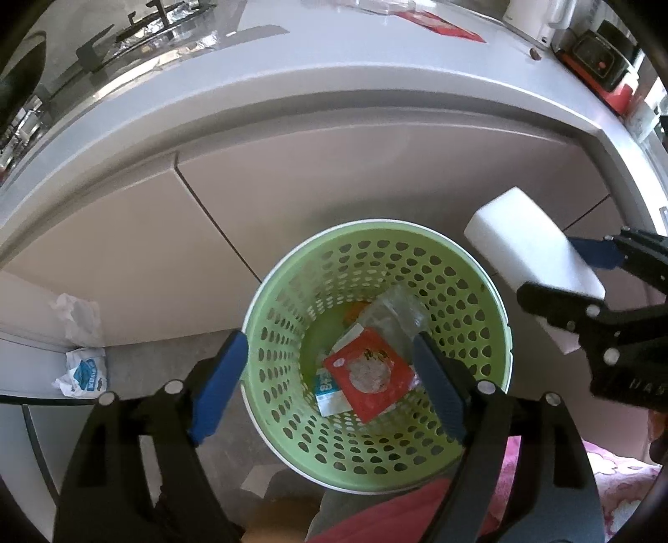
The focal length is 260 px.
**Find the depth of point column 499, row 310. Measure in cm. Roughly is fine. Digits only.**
22

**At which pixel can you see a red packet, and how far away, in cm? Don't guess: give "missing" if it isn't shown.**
column 371, row 376, 35 centimetres

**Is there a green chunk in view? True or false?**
false

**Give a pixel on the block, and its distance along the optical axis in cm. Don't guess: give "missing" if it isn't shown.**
column 530, row 250, 11 centimetres

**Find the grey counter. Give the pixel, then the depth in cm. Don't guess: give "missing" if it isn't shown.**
column 334, row 87, 12 centimetres

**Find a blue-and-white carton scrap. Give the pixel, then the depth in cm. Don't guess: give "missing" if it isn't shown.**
column 328, row 390, 34 centimetres

